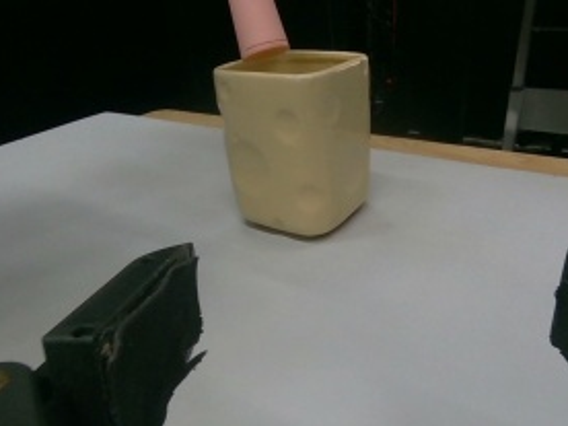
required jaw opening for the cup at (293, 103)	9.9 centimetres
